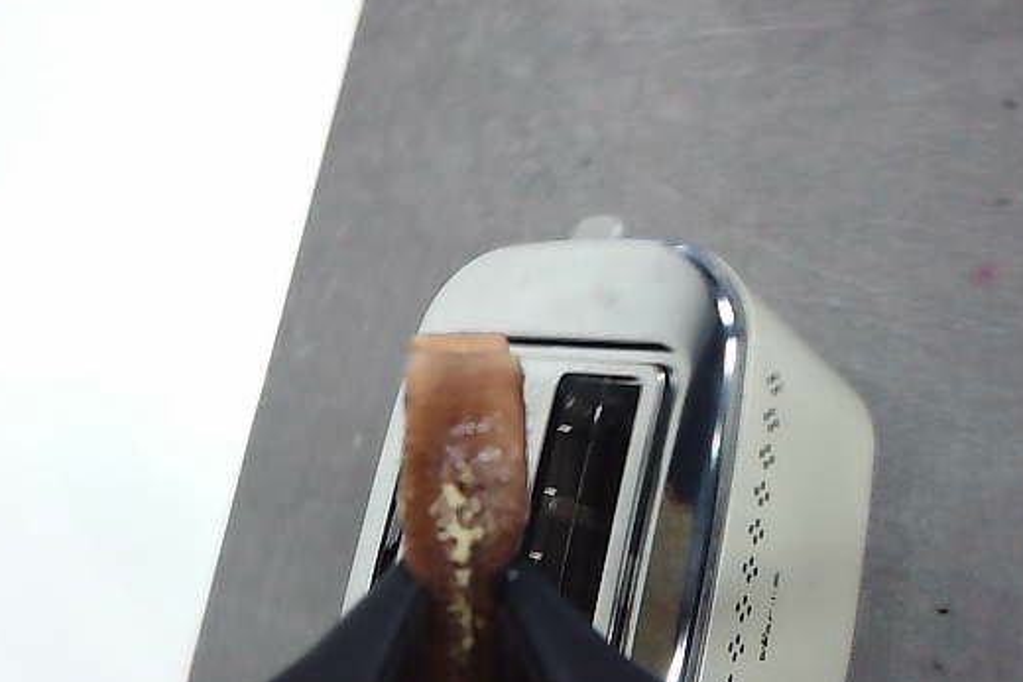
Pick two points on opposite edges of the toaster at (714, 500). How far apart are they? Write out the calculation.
True span: about 23.2 cm
Opposite edges: (472, 262), (850, 634)
Span in pixels = sqrt((850 - 472)^2 + (634 - 262)^2) = 530 px
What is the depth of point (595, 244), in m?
0.352
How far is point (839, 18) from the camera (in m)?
0.518
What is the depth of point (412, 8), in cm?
78.4
